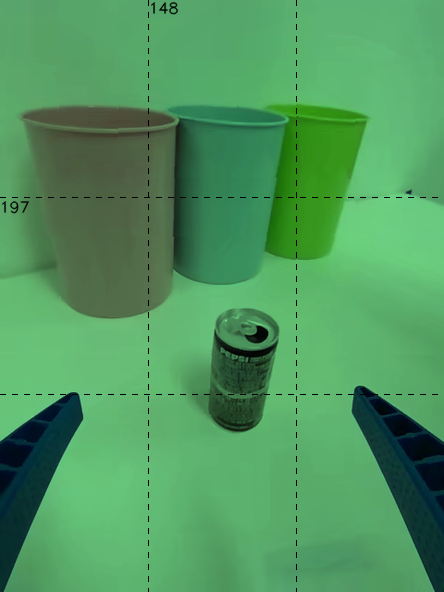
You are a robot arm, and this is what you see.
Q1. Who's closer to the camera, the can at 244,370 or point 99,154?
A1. the can at 244,370

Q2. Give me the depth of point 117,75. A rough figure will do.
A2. around 47cm

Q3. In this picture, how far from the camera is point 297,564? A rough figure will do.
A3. around 24cm

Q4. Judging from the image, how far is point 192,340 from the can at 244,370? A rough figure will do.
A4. around 16cm

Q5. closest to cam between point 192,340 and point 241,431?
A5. point 241,431

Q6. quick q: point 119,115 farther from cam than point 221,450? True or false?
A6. true

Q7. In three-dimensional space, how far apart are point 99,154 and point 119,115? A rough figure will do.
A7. around 15cm

